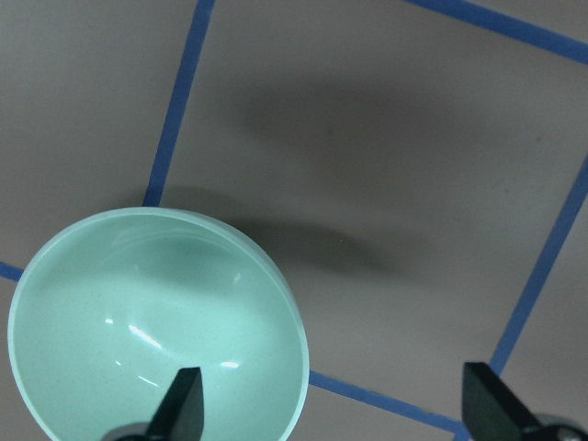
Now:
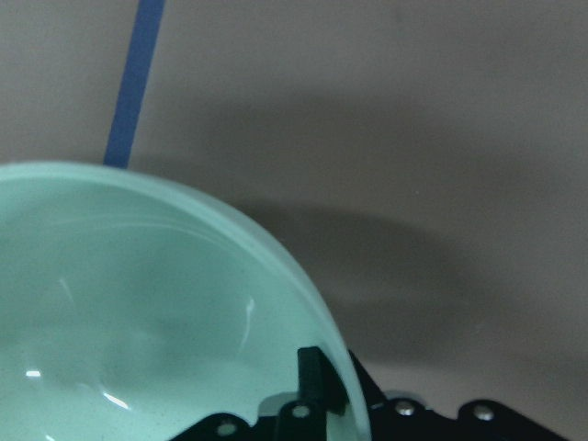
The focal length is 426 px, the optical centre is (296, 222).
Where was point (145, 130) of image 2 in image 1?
[167, 194]
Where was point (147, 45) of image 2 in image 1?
[170, 141]
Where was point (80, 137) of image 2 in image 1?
[125, 196]
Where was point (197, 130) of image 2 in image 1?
[201, 196]
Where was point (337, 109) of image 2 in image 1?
[290, 187]
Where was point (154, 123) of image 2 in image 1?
[173, 190]
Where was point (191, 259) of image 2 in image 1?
[195, 277]
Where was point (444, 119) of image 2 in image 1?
[357, 196]
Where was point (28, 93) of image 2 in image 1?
[92, 167]
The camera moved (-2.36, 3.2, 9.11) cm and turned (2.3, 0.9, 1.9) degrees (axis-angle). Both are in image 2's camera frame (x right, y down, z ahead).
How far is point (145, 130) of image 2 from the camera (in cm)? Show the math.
Match in image 1: (167, 194)
Lens distortion: small
With the camera's turn undone = (167, 194) rotated by (-2.3, -0.9, -1.9) degrees = (159, 215)
Disparity in y = 215 - 130 = 85 px
Pixels from centre = 215 - 222 = -7 px
Depth = (focal length · move down - pixels from centre · move ahead) / disparity = (426 · 3.2 - (-7) · 9.11) / 85 = (1363.2 - (-63.77)) / 85 = 1426.97 / 85 = 16.8 cm
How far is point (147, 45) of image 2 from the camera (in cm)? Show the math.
Match in image 1: (170, 141)
Lens distortion: small
With the camera's turn undone = (170, 141) rotated by (-2.3, -0.9, -1.9) degrees = (161, 163)
Disparity in y = 163 - 45 = 118 px
Pixels from centre = 163 - 222 = -59 px
Depth = (focal length · move down - pixels from centre · move ahead) / disparity = (426 · 3.2 - (-59) · 9.11) / 118 = (1363.2 - (-537.49)) / 118 = 1900.69 / 118 = 16.1 cm
